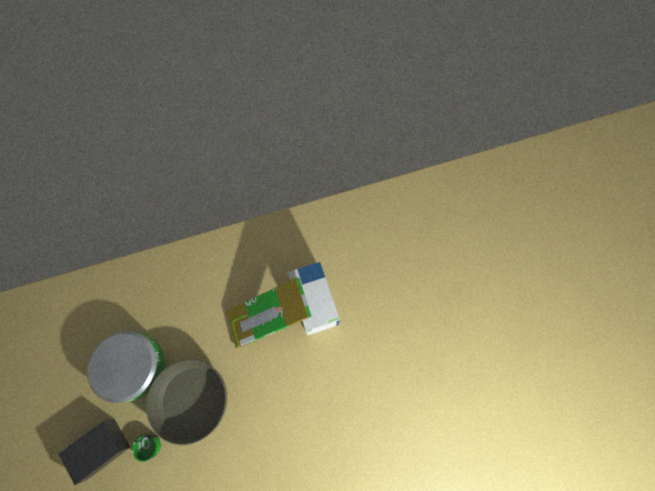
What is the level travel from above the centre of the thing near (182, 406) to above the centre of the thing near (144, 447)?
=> roughly 74mm
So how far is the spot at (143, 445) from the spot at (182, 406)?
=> roughly 64mm
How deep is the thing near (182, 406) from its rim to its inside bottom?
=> roughly 26mm
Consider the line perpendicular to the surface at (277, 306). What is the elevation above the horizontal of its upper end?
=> roughly 59 deg
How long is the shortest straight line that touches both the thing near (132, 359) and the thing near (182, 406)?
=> roughly 4mm
